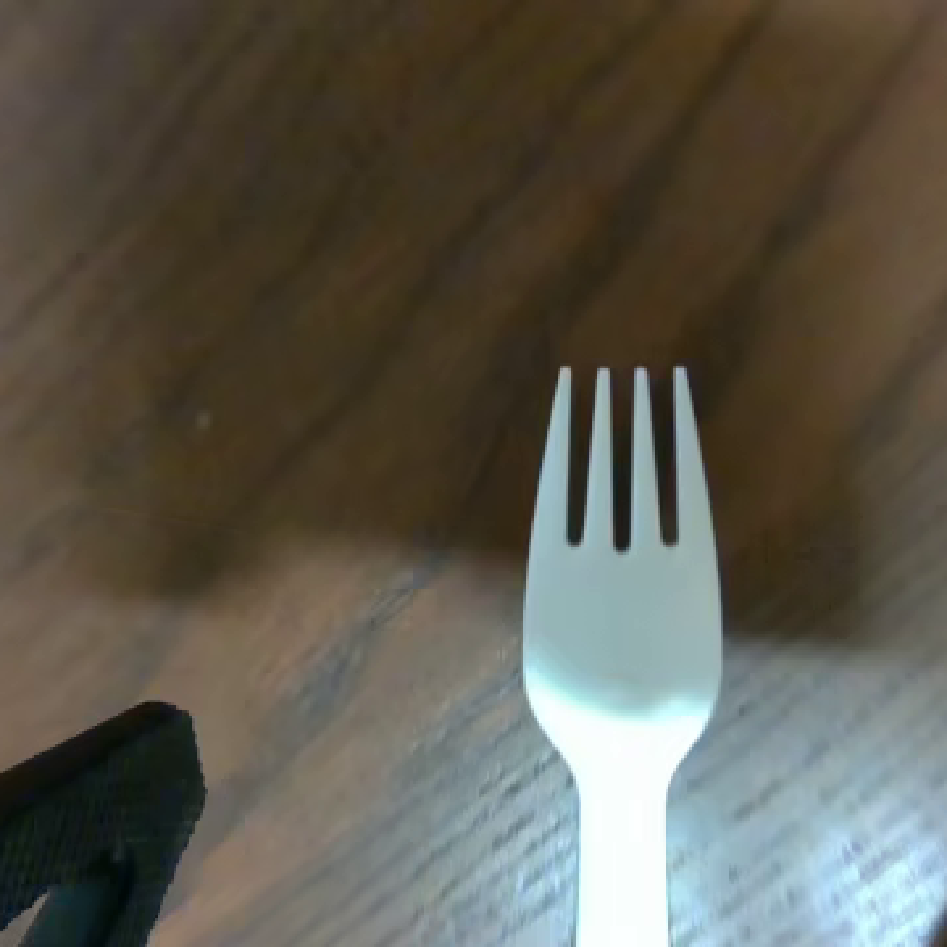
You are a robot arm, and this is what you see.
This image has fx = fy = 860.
### The white fork at <619, 606> — how much sideways and how much up or down to line up? Measure in cm. Count left and up as positive.
[-0.6, 1.0]

### how far forward along the gripper's axis is the white fork at <619, 606> relative to the finger tips
Measure in cm.
2.1

